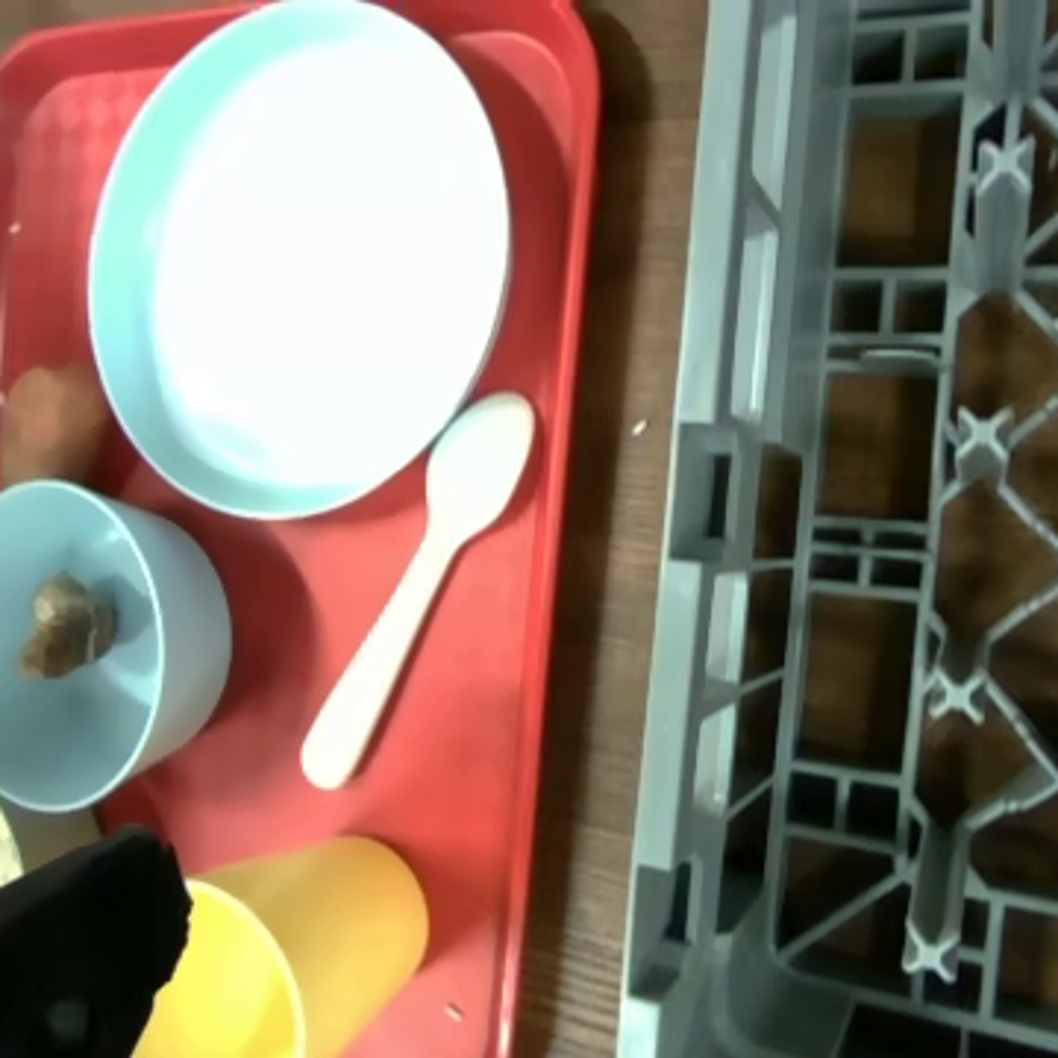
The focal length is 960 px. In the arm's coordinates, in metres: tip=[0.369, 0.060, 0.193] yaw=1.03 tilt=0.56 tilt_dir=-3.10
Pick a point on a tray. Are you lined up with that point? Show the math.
Tray: pixel (492, 624)
Spot straight below the gripper: (847, 664)
Offset right in the picture: about -0.120 m
Offset up in the picture: about 0.009 m
Picture right, in the arm's axes = (cos(yaw), sin(yaw)) = (cos(1.03), sin(1.03)) = (0.515, 0.857)
Picture up, in the arm's axes = (-sin(yaw), cos(yaw)) = (-0.857, 0.515)
Move = offset right * picture right + offset up * picture up = -0.120 * (0.515, 0.857) + 0.009 * (-0.857, 0.515) = (-0.070, -0.098) m
Goal = tip + move = (0.369, 0.060) + (-0.070, -0.098) = (0.299, -0.038) m
Distance to move = sqrt((-0.070)^2 + (-0.098)^2) = 0.120 m
Lined up (within 0.02 m)? 0.120 >= 0.02, so no
